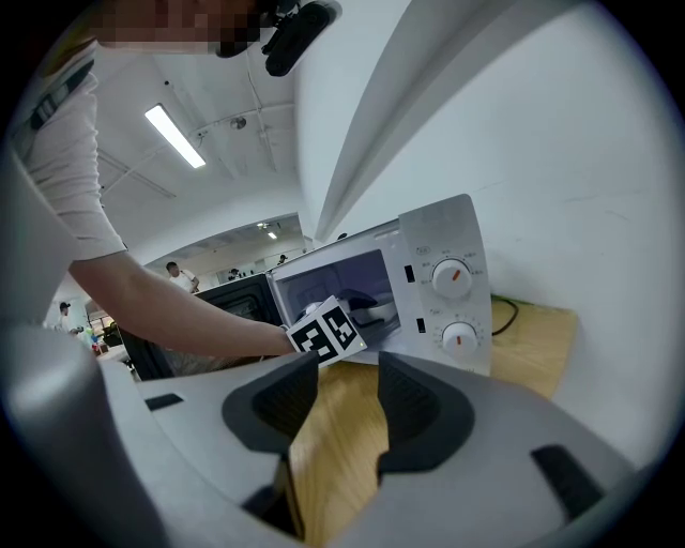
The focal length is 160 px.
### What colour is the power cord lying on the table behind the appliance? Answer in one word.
Black

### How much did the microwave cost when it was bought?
The photo can't tell us what the microwave cost.

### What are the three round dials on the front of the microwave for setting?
There are only two dials.

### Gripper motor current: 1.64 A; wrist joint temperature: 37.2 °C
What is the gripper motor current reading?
The gripper motor current is 1.64 A.

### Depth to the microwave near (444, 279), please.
14.6cm

